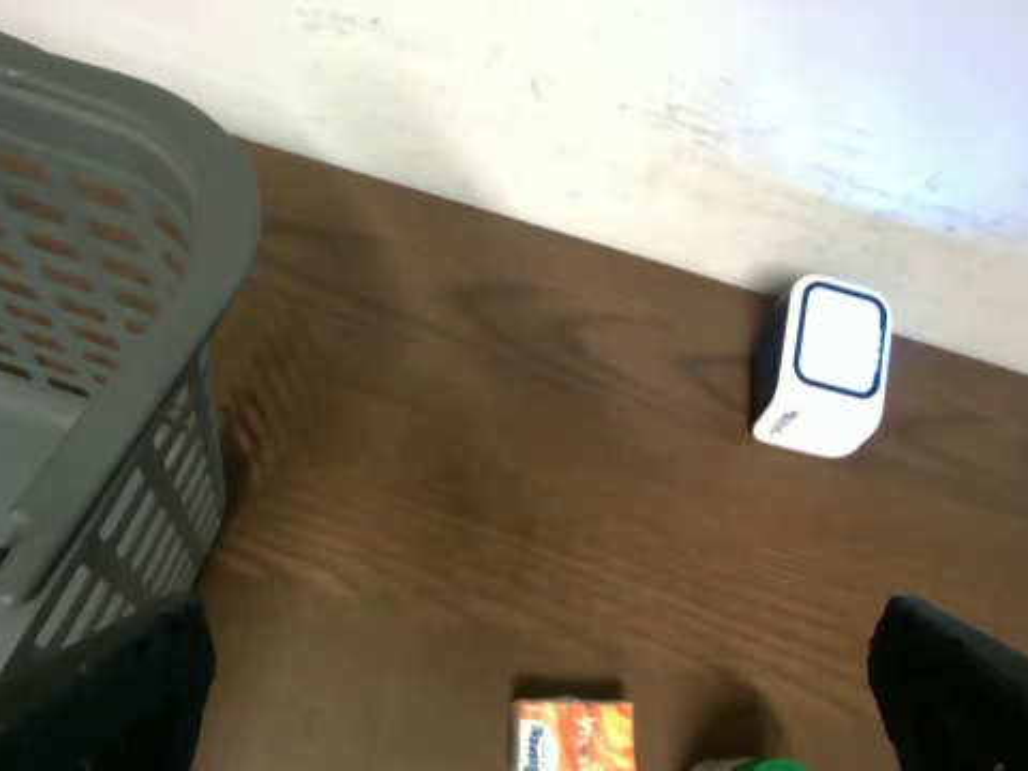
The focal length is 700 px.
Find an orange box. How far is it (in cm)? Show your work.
Location: (577, 735)
Opposite edges: (515, 734), (632, 734)
Apparent span = 632 - 515 = 117 px
Actual span ≈ 7.1 cm
Distance = focal length × actual span / apparent span = 700 × 7.1 / 117 = 42.5 cm
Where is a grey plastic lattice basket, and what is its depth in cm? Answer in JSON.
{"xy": [52, 210], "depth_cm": 31.5}
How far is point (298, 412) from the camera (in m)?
0.497
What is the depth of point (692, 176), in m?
0.558
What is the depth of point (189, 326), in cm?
21.5
